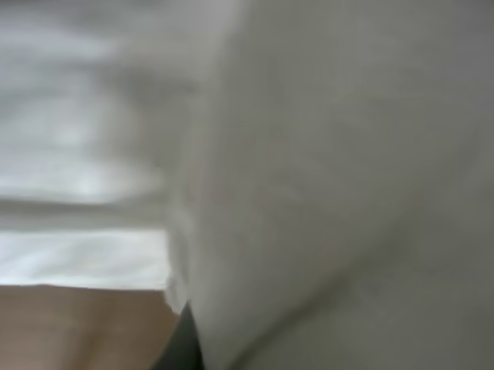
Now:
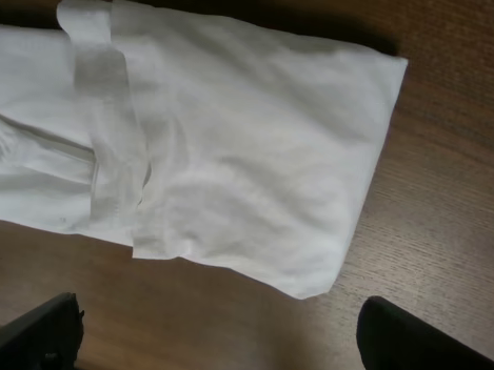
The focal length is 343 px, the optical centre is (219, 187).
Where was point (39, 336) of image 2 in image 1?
on the gripper
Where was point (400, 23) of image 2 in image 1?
out of view
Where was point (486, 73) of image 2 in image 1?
out of view
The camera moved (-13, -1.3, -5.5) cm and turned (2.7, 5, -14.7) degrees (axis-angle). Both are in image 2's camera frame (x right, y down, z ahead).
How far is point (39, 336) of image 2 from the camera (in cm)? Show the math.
In image 1: it moves with the camera, so can't triangulate
Depth by eye ≈ 7.3 cm
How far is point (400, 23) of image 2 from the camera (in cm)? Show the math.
In image 1: out of view, so can't triangulate
Depth by eye ≈ 19.1 cm
